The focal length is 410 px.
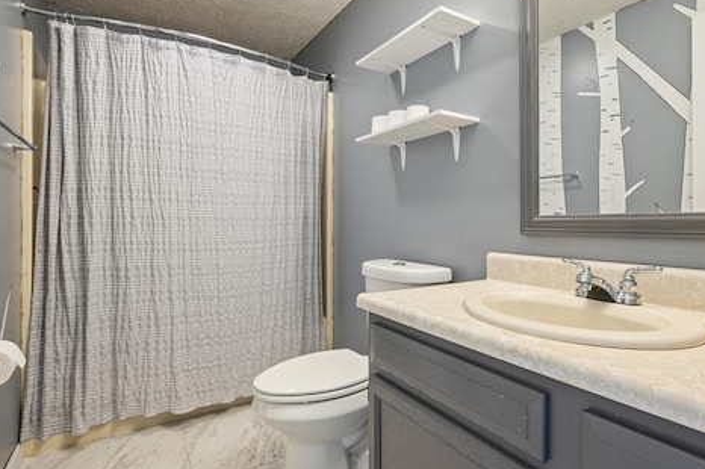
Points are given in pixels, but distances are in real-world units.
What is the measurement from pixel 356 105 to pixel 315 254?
2.96 ft

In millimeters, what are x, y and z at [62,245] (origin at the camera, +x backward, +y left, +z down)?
(-1883, 1259, 48)

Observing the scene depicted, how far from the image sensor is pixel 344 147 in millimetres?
2399

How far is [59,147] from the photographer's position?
188cm

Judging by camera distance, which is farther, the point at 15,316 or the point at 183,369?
the point at 183,369

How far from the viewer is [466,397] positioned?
31.9 inches

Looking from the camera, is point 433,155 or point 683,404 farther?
point 433,155

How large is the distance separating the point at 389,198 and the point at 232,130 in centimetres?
92

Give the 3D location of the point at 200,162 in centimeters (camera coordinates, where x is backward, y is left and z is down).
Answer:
(-212, 76, -37)

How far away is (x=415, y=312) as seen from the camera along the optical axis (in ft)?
3.05

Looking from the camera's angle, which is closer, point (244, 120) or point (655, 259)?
point (655, 259)

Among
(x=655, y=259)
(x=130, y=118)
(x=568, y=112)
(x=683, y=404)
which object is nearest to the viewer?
(x=683, y=404)

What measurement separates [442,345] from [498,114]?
89 centimetres

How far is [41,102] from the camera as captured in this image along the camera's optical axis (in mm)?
2021

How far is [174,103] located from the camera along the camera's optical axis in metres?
2.06

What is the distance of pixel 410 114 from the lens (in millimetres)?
1573

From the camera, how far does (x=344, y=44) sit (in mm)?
2374

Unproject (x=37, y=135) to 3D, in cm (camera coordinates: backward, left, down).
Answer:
(-196, 143, -45)

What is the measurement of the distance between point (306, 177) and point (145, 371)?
128 centimetres

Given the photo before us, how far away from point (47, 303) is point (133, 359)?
43 cm

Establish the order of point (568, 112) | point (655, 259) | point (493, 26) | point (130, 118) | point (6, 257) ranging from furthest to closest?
point (130, 118), point (6, 257), point (493, 26), point (568, 112), point (655, 259)

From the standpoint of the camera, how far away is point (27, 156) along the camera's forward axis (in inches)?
75.0

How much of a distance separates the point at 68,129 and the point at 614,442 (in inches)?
87.3
